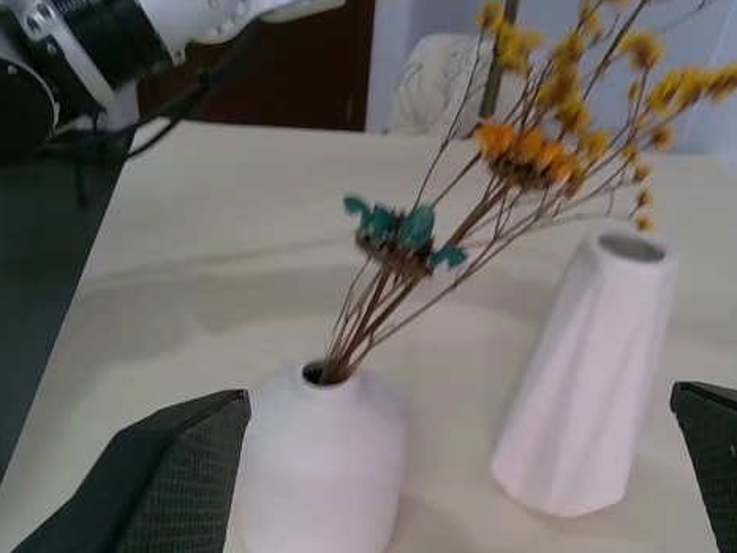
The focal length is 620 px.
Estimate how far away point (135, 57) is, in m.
0.311
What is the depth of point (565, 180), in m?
0.214
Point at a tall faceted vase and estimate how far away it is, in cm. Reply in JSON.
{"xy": [585, 367], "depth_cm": 28.4}
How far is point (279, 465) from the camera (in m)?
0.239
